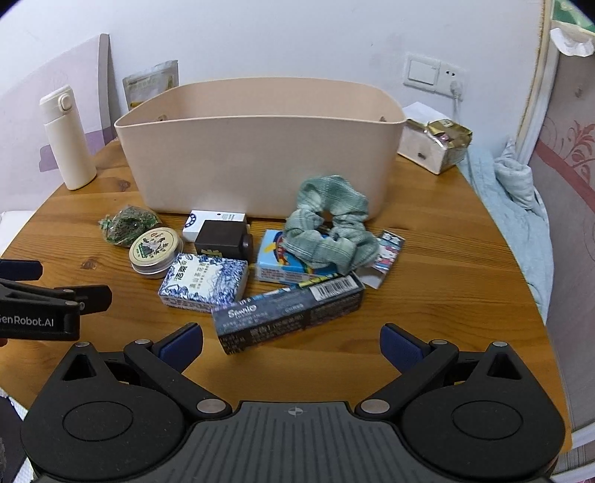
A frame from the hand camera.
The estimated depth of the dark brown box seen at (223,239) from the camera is two hundred twenty-three millimetres.
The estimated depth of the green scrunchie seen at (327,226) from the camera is two hundred thirty-one millimetres.
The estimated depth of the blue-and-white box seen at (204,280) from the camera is two hundred four millimetres.
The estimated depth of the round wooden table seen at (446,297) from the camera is two hundred twenty-five millimetres.
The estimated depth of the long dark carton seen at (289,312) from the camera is one hundred eighty-six millimetres.
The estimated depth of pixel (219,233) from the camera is two hundred twenty-nine millimetres.
